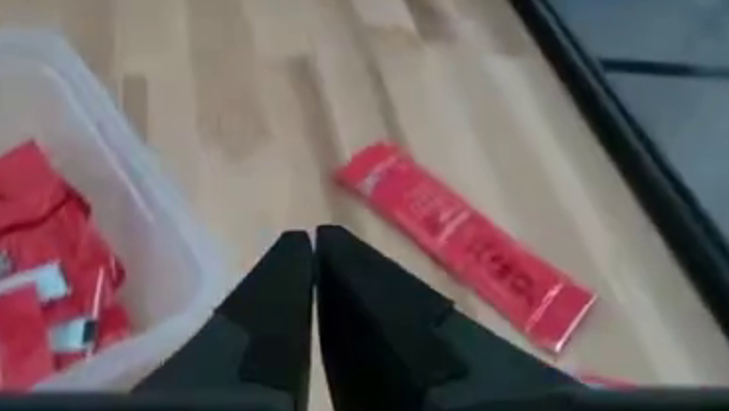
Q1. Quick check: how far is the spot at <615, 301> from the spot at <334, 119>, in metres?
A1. About 0.190 m.

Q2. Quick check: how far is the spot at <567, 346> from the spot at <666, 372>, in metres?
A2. About 0.052 m.

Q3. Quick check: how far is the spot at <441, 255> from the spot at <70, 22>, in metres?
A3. About 0.282 m.

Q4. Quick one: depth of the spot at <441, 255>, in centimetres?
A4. About 36.2 cm.

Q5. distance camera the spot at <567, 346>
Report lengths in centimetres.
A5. About 35.3 cm.

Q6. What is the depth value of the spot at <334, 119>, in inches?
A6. About 16.2 in.

